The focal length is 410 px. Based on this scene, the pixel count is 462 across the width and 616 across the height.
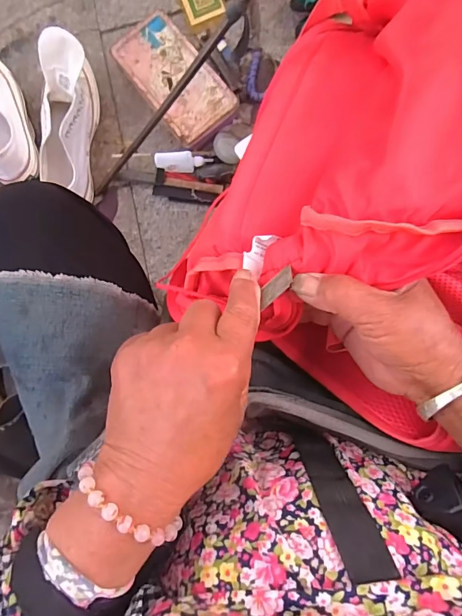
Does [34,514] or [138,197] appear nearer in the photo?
[34,514]

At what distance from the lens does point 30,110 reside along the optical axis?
0.732 meters

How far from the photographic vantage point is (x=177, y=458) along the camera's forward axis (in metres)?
0.208

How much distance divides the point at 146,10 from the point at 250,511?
83.8cm

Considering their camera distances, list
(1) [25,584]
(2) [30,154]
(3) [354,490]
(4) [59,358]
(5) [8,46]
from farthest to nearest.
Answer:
(5) [8,46]
(2) [30,154]
(4) [59,358]
(3) [354,490]
(1) [25,584]

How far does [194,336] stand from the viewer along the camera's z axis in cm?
21.3

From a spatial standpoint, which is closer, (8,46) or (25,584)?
(25,584)

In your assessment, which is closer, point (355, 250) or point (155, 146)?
point (355, 250)

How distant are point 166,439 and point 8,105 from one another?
677 mm

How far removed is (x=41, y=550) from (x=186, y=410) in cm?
10.9

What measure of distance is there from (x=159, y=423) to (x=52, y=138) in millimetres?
641

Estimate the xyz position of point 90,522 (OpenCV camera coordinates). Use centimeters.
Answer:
(-7.1, 10.9, 20.6)

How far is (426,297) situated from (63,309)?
25.6cm

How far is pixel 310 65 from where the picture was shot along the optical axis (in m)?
0.321

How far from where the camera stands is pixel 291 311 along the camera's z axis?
0.277 metres

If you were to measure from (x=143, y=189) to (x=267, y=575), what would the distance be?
2.118 feet

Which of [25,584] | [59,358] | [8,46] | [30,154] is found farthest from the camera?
[8,46]

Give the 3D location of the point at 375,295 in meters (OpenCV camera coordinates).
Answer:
(0.083, -0.007, 0.241)

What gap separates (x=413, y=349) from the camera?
0.237 meters

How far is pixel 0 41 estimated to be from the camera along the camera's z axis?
29.53 inches

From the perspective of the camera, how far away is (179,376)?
0.683 feet

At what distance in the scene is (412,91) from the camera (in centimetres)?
23.3

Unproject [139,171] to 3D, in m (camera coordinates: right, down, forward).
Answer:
(-0.162, -0.241, 0.729)
